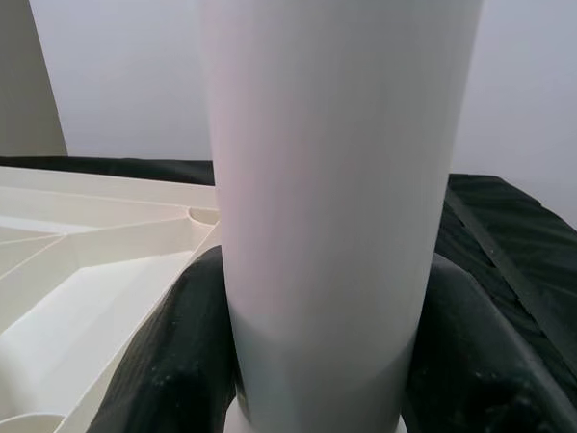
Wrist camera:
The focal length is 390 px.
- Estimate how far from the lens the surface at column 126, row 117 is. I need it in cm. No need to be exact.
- 51 centimetres
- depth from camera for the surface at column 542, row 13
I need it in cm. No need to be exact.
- 39 centimetres
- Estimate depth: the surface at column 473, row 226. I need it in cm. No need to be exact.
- 42 centimetres
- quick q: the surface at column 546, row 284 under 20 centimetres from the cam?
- nope
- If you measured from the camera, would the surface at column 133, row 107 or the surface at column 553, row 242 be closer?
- the surface at column 553, row 242
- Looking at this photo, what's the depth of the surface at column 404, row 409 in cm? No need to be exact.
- 7 centimetres
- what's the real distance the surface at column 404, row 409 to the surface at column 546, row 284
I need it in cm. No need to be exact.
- 32 centimetres
